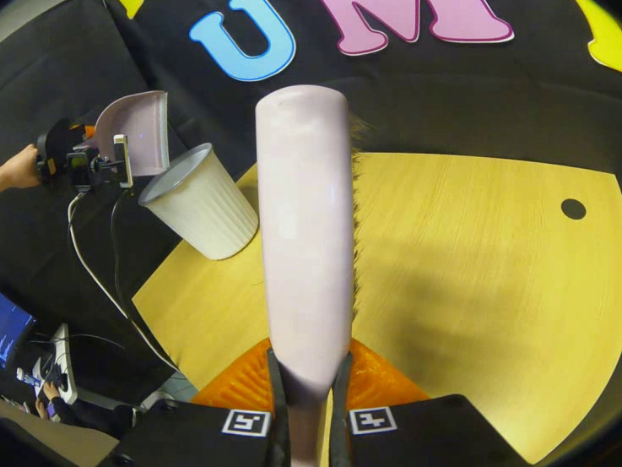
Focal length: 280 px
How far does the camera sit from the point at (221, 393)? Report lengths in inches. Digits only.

3.1

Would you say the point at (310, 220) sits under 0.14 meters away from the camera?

Yes.

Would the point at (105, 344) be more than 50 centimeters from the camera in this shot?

Yes.

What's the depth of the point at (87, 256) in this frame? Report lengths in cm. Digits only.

92.0

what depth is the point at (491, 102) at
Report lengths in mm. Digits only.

410

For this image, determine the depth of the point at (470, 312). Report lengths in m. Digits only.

0.318

